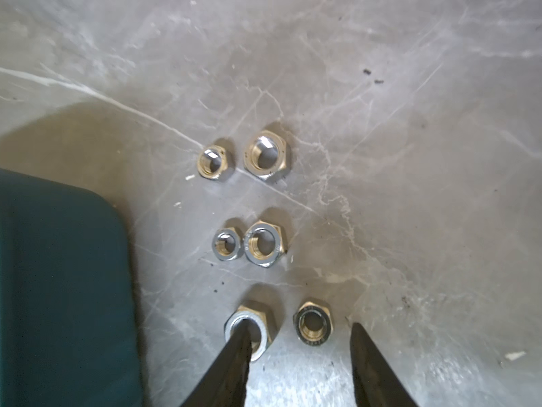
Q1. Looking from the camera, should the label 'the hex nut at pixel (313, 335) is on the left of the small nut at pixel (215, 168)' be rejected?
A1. yes

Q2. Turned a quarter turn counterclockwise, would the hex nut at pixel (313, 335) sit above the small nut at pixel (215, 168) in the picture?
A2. yes

